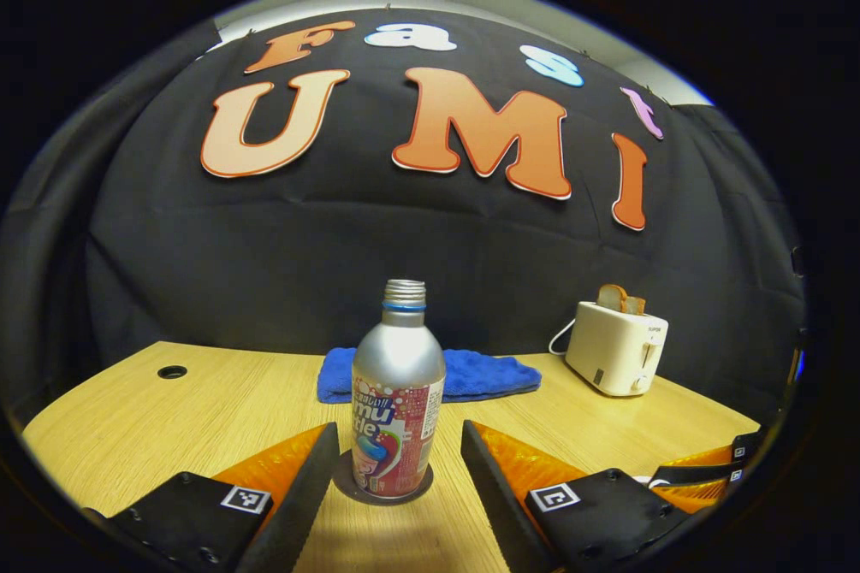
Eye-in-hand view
Am I right that the bottle is wider than 3 centimeters?
yes
distance camera the wooden counter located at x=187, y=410
Roughly is fine.
23 centimeters from the camera.
Q: distance between the blue cloth located at x=474, y=377 and the wooden counter? Roughly is fine.
My estimate is 38 centimeters.
How much distance separates the camera from the blue cloth? Roughly is fine.
36 centimeters.
So how far away from us is the bottle in this picture? Roughly is fine.
The camera is 14 centimeters from the bottle.
What's the z-distance of the dark round coaster from the camera? Roughly is fine.
Its depth is about 16 centimeters.
Compute the norm of the vector from the dark round coaster located at x=386, y=499 to the bottle located at x=396, y=401. Roughly is fine.
The distance is about 11 centimeters.
